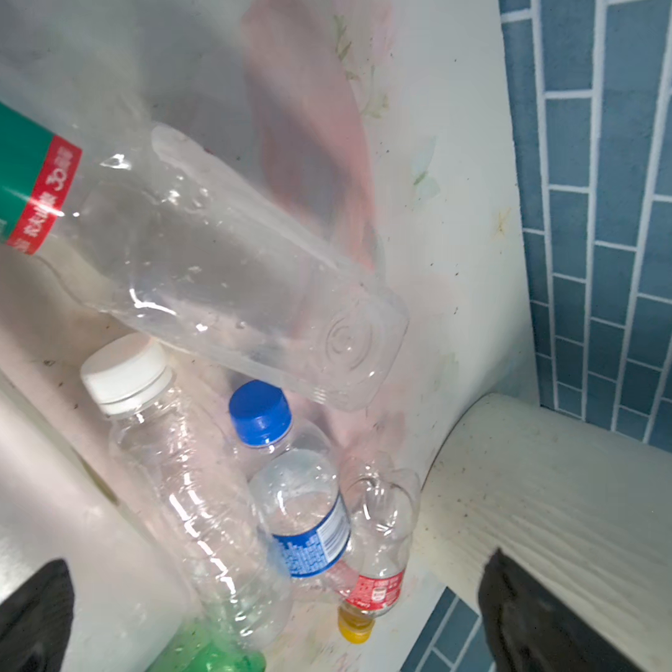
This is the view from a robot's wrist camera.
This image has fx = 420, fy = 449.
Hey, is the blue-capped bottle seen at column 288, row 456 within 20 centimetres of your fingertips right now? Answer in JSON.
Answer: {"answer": true}
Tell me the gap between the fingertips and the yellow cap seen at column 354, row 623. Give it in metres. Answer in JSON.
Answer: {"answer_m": 0.329}
